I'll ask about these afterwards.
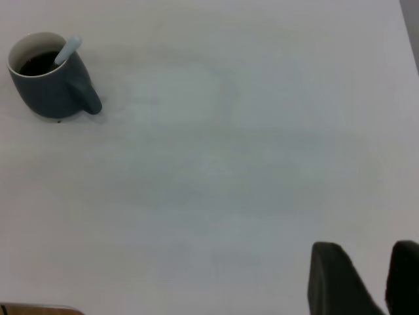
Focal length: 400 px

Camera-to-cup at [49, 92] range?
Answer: Approximately 51 centimeters.
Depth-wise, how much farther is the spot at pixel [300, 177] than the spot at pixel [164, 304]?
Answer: Around 8 centimeters, I think.
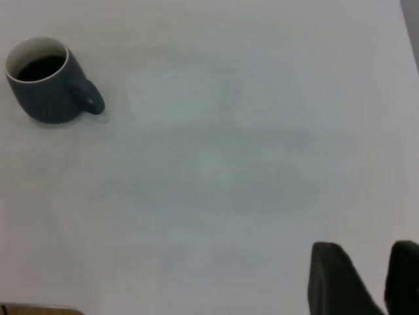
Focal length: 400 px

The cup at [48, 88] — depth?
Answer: Looks like 50 centimeters.
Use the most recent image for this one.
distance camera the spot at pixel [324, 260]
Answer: Approximately 11 centimeters.
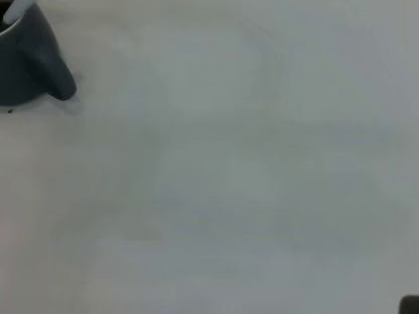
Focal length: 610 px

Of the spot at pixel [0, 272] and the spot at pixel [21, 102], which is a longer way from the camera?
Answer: The farther one is the spot at pixel [21, 102].
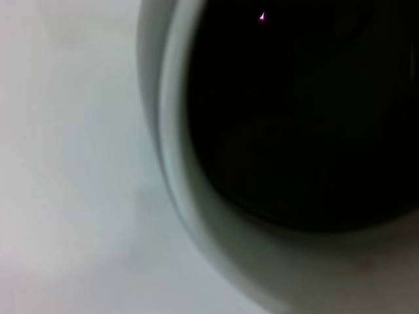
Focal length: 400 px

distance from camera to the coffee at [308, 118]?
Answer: Looks like 17 centimeters.
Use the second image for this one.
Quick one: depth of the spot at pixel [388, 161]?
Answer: 55 centimeters or so.
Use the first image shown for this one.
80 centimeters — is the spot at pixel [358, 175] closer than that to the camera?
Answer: Yes
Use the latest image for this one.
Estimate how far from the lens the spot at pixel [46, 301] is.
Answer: It's roughly 19 centimeters from the lens.
